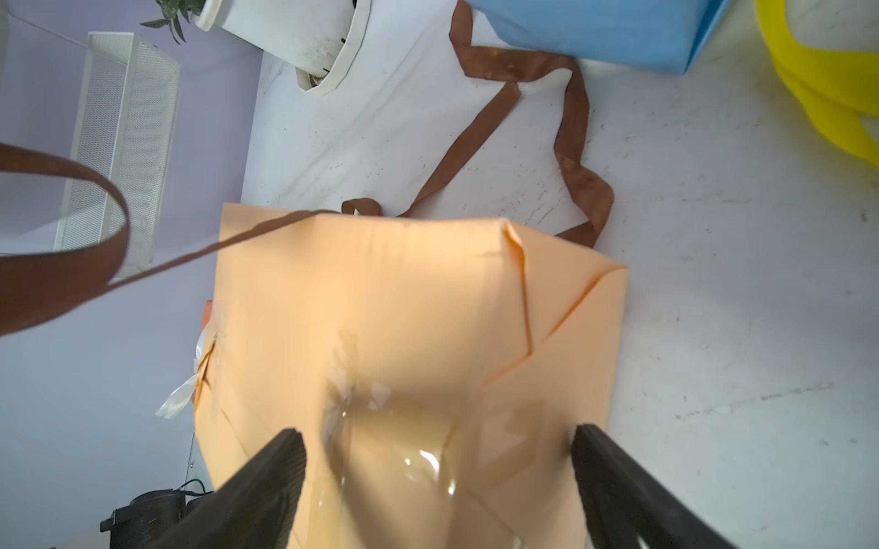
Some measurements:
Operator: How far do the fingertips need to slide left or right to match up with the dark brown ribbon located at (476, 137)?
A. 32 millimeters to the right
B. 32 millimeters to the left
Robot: A
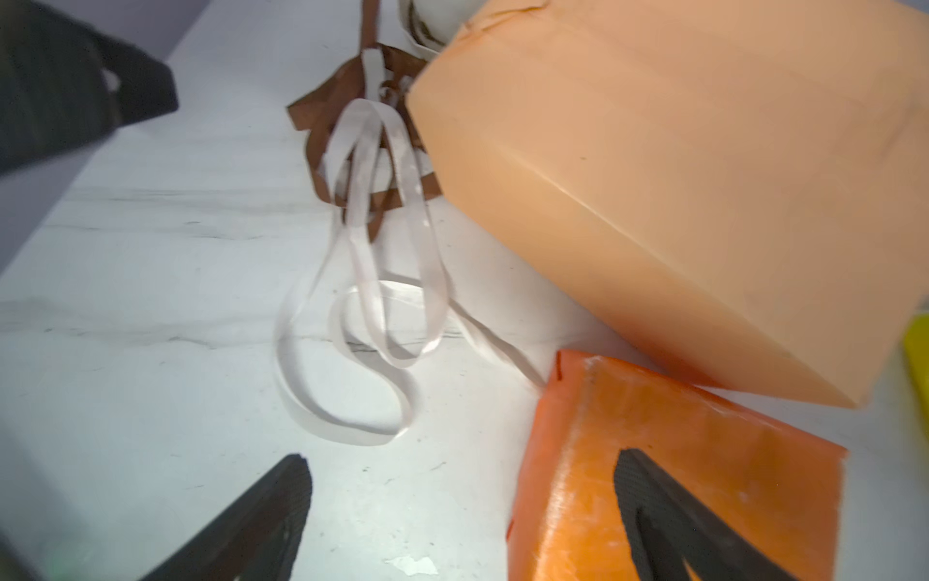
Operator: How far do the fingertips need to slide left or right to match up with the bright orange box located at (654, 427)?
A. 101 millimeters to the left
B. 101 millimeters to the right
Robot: B
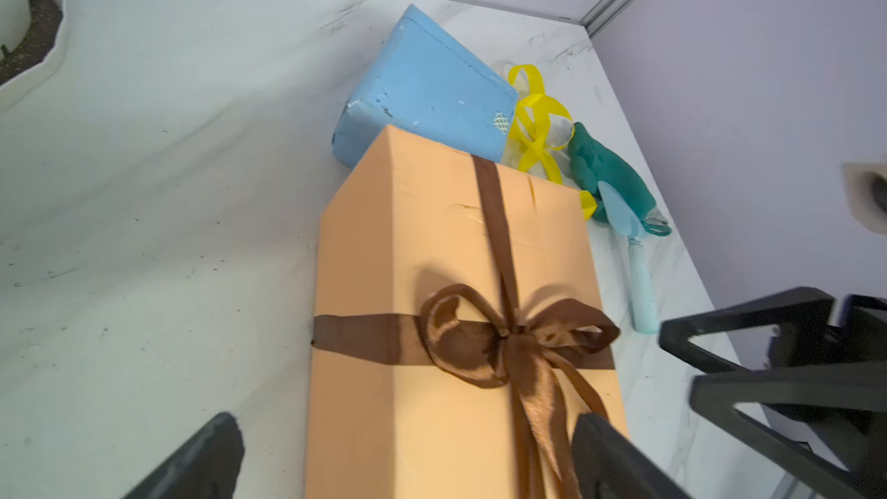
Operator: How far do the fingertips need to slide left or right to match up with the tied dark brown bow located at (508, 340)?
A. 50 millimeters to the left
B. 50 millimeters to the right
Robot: B
